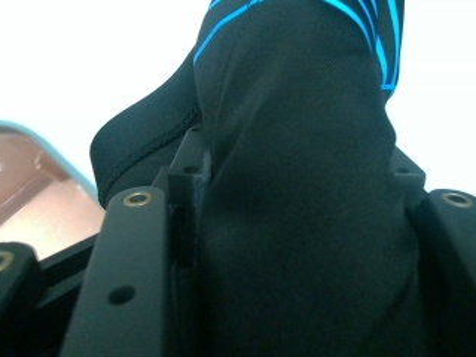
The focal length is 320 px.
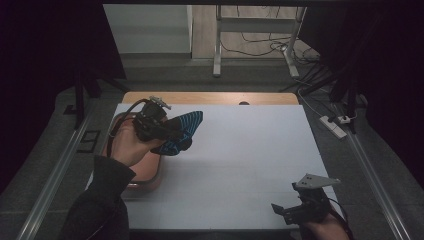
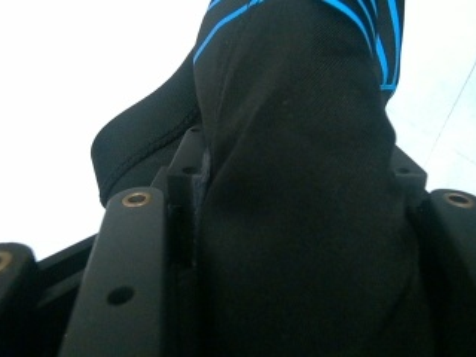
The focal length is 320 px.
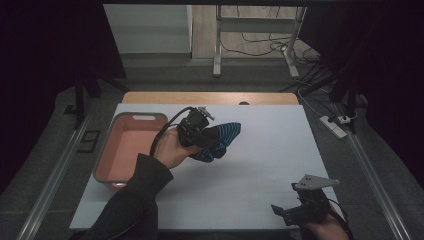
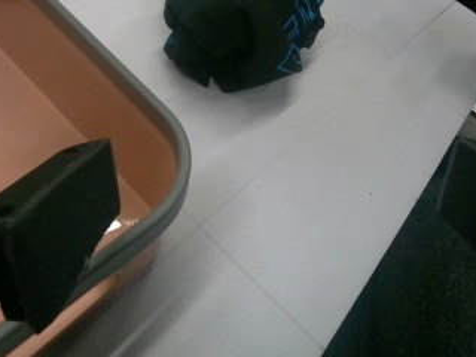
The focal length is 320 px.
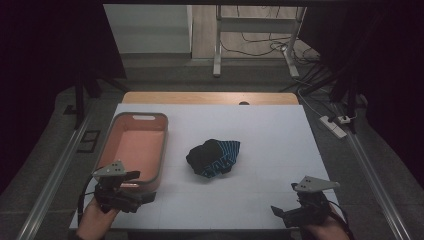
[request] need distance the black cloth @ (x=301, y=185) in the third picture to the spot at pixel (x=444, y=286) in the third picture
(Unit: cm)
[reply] 3 cm
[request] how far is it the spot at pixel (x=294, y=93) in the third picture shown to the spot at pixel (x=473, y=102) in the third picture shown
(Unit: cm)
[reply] 29 cm
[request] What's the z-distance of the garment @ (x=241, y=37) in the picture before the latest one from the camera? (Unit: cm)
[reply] 22 cm
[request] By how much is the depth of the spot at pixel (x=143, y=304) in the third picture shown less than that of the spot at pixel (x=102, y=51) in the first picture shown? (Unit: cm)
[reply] 26 cm
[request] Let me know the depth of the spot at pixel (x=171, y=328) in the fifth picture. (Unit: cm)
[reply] 18 cm
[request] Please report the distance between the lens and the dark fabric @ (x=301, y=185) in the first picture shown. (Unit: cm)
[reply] 7 cm
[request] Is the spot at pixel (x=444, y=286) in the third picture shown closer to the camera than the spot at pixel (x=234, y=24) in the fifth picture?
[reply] Yes
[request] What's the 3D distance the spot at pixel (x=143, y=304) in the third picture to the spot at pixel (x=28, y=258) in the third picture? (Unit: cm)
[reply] 3 cm
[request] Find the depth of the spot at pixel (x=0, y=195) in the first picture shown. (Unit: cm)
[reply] 26 cm
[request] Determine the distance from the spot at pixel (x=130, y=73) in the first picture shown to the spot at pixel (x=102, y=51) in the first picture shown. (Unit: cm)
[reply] 3 cm
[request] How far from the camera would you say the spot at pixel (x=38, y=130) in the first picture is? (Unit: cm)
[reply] 28 cm
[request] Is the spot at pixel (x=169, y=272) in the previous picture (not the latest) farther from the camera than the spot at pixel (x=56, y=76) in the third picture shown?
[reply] No
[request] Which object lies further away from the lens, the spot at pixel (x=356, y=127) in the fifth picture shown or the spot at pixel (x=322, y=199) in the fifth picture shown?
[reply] The spot at pixel (x=356, y=127) in the fifth picture shown
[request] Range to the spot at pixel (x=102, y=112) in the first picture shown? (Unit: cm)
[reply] 29 cm
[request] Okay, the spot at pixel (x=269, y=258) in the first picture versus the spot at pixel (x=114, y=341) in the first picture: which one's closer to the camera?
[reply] The spot at pixel (x=114, y=341) in the first picture
